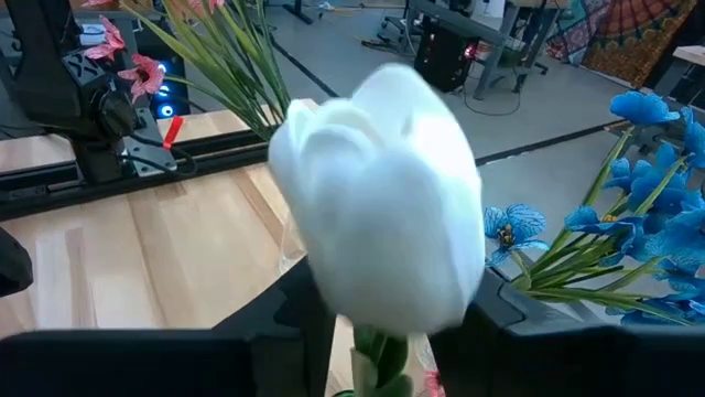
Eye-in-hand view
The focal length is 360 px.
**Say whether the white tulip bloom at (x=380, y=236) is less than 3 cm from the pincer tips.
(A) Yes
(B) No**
(B) No

